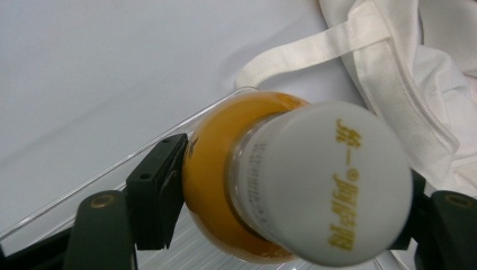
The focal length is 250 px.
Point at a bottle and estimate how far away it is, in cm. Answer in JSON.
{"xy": [297, 185], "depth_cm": 4.9}
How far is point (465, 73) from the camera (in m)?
0.235
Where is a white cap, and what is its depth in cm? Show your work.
Pixel: (322, 189)
Endpoints: (290, 251), (361, 108)
Apparent span = √((361 - 290)² + (251 - 108)²) = 160 px
Actual span ≈ 3.3 cm
Depth = focal length × actual span / apparent span = 250 × 3.3 / 160 = 5.2 cm
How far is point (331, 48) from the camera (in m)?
0.199
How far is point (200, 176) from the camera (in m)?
0.078
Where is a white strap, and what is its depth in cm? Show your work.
Pixel: (363, 30)
Endpoints: (236, 78), (383, 23)
Apparent span = √((383 - 236)² + (78 - 23)²) = 157 px
Actual span ≈ 12.3 cm
Depth = focal length × actual span / apparent span = 250 × 12.3 / 157 = 19.6 cm
